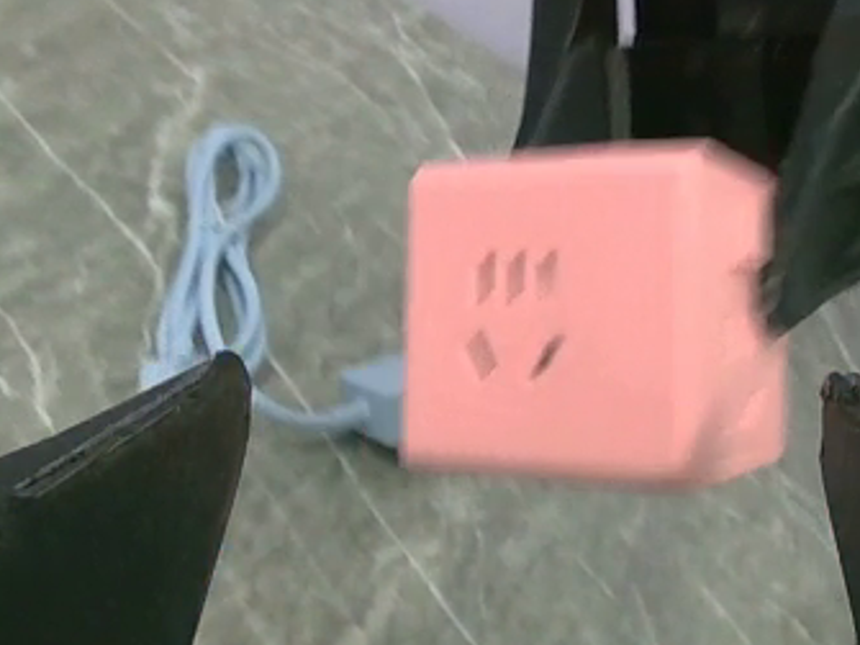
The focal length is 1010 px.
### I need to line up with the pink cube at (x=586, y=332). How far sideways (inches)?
right 0.3 inches

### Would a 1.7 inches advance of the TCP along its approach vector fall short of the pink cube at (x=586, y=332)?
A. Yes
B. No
B. No

